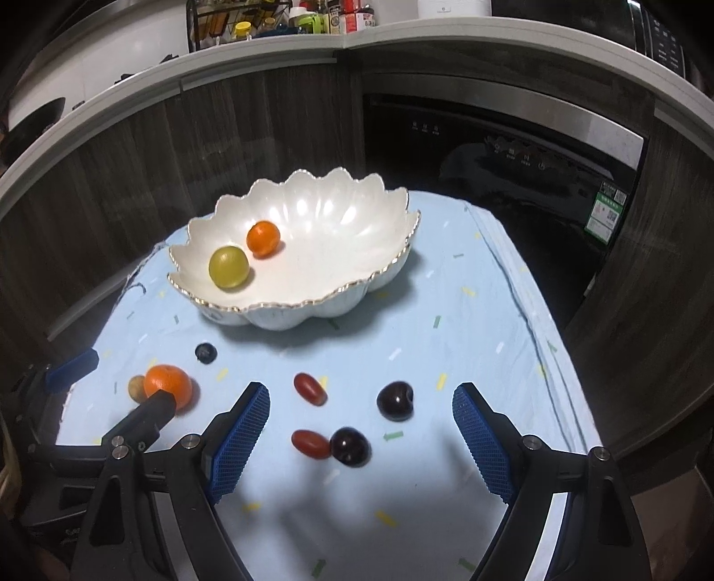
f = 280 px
> From the camera's point of view, is the spot at x=448, y=353 more than 6 inches away?
Yep
> Quick one: depth of the spot at x=422, y=305 (inches)?
10.6 inches
> Depth comparison between the spot at x=520, y=157 and the spot at x=377, y=282: which is farther?
The spot at x=520, y=157
> what is distance between the spot at x=244, y=438 and the spot at x=458, y=211
Use inches.
15.7 inches
> From this vantage point, how far off is the spot at x=244, y=438 (inches)?
3.2 inches
> Report the depth value at the spot at x=237, y=434. Use inches.
3.0 inches
> The spot at x=458, y=211 is how far from the camera (inches)?
14.9 inches
